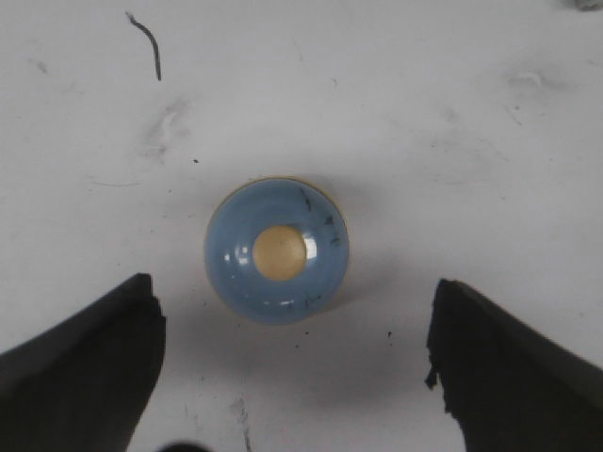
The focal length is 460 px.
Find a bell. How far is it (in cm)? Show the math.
Location: (277, 250)
Endpoints: (277, 177), (277, 324)
Size in the image = 324 - 177 = 147 px
Actual size ≈ 5.7 cm
Depth = focal length * actual size / size in the image = 460 * 5.7 / 147 = 17.8 cm
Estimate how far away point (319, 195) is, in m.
0.185
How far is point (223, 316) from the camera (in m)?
0.202
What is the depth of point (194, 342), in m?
0.201
